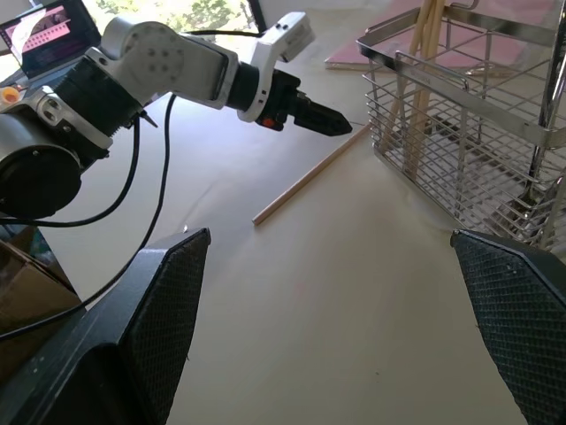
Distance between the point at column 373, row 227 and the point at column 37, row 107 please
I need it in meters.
0.303
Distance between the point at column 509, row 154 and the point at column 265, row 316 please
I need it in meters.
0.290
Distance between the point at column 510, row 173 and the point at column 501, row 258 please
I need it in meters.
0.317
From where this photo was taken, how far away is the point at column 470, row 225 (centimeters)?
29.9
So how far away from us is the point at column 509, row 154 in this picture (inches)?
13.8
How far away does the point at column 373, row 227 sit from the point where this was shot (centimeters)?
34.1
